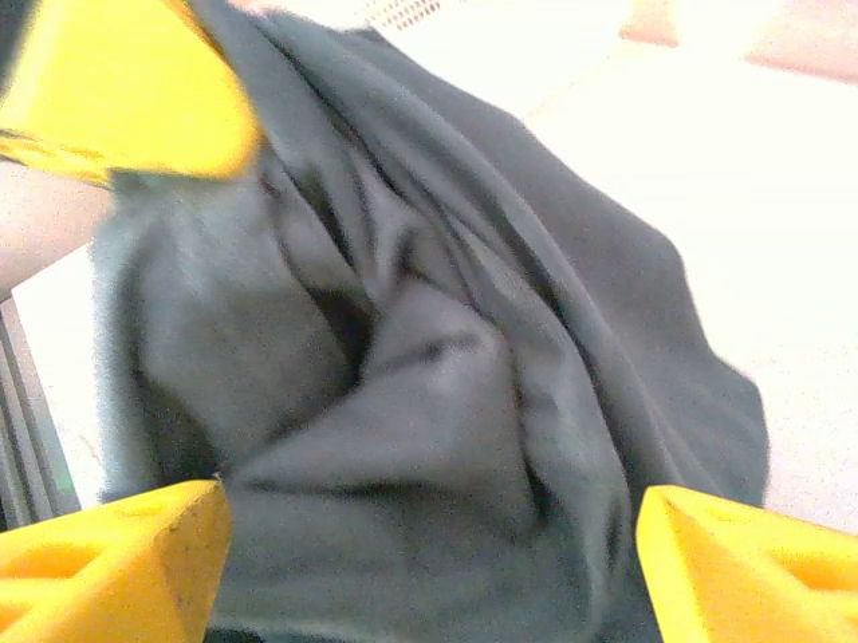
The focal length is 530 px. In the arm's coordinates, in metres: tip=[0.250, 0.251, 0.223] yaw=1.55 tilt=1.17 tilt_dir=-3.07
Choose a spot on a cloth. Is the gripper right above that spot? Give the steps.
Cloth: at (436, 362)
Going straight down, the gripper lands at: (463, 559)
Gap right in the picture: about 0.002 m
Gap up in the picture: about 0.028 m
Picture right, in the arm's axes = (cos(yaw), sin(yaw)) = (cos(1.55), sin(1.55)) = (0.021, 1.000)
Picture up, in the arm's axes = (-sin(yaw), cos(yaw)) = (-1.000, 0.021)
Move = gap right * picture right + gap up * picture up = 0.002 * (0.021, 1.000) + 0.028 * (-1.000, 0.021) = (-0.028, 0.003) m
New position = tip + move = (0.250, 0.251) + (-0.028, 0.003) = (0.222, 0.254) m
Distance to move = sqrt((-0.028)^2 + 0.003^2) = 0.028 m
Lined up (within 0.02 m)? 0.028 >= 0.02, so no
